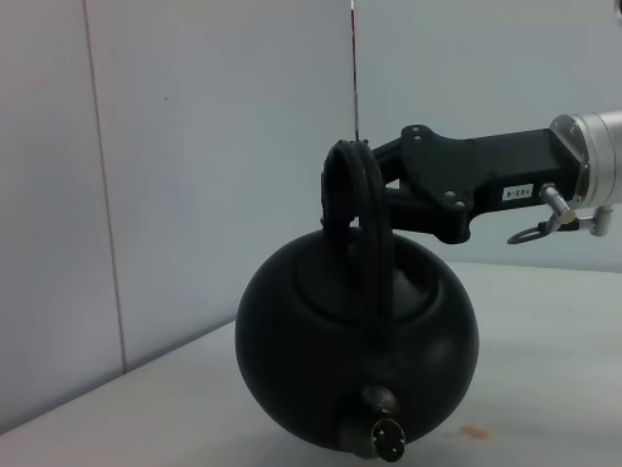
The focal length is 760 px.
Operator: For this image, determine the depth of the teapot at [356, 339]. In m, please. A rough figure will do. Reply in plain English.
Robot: The depth of the teapot at [356, 339] is 0.35m.
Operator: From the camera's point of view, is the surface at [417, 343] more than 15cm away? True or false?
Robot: True
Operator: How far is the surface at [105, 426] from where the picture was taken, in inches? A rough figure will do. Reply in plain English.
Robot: From the viewpoint of this photo, the surface at [105, 426] is 20in away.
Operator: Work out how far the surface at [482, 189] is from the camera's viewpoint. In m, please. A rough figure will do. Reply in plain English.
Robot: In camera coordinates, the surface at [482, 189] has a depth of 0.39m.
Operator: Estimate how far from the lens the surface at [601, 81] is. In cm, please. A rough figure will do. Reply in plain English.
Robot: From the lens, the surface at [601, 81] is about 79cm away.
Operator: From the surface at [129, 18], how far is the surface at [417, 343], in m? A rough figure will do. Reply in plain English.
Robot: Measured in 3D, the distance from the surface at [129, 18] to the surface at [417, 343] is 0.38m.
